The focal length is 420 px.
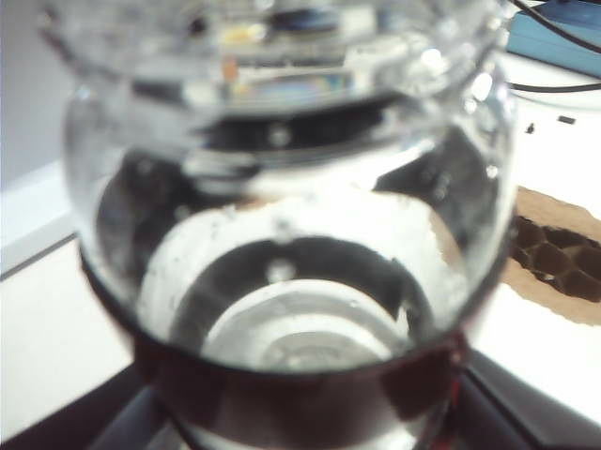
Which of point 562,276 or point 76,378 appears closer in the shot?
point 76,378

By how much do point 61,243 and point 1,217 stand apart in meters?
0.039

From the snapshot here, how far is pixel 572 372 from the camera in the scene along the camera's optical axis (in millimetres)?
187

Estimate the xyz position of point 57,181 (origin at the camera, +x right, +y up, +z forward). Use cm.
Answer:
(-15.3, 2.7, 26.1)

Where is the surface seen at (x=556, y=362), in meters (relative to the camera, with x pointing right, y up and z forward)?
(0.111, -0.061, 0.191)

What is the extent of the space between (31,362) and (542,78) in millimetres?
514

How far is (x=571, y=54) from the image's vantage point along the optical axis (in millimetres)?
467

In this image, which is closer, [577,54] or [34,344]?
[34,344]

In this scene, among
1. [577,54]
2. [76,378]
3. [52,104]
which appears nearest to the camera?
[76,378]

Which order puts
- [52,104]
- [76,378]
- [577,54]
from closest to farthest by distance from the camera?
[76,378] → [52,104] → [577,54]

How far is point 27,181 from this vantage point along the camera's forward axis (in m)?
0.250

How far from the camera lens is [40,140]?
24.4 cm

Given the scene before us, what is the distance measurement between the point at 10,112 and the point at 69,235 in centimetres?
7.1

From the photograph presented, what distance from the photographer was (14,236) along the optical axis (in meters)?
0.235

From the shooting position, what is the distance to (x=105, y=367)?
0.644 feet

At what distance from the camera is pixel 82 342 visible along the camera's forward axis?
0.206 metres

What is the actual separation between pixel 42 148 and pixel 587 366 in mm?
302

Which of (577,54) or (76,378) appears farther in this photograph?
(577,54)

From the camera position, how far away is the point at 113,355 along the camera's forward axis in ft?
0.656

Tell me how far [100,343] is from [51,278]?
0.189ft

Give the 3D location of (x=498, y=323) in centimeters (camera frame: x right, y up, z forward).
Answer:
(9.2, -4.8, 20.8)

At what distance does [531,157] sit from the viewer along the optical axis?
0.342 meters
